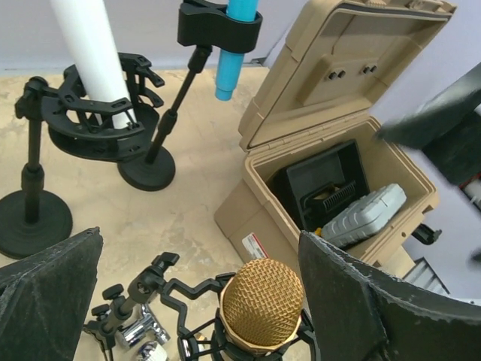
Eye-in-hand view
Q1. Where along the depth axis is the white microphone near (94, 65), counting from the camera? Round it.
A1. 9 in.

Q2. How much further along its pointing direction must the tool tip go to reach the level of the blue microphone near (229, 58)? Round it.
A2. 12 in.

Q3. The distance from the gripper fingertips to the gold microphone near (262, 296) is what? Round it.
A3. 2 in.

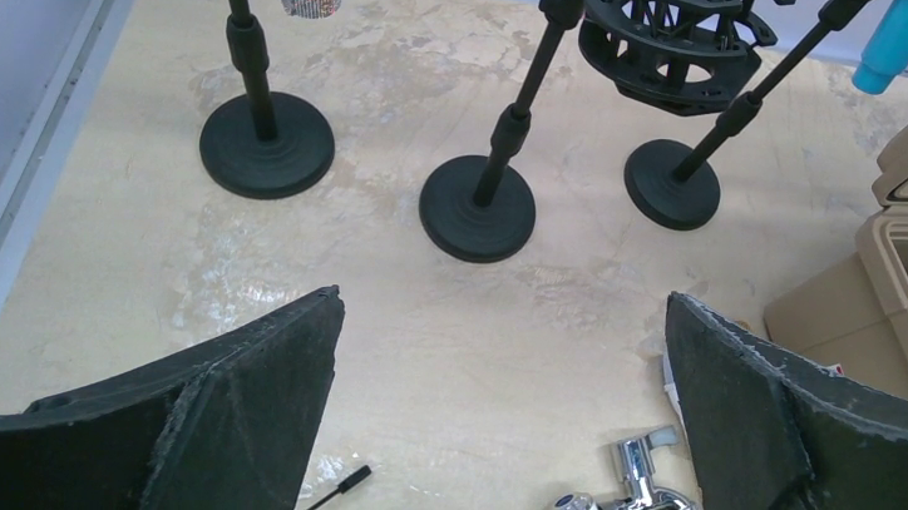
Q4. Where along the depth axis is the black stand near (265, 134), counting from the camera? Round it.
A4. 18 in.

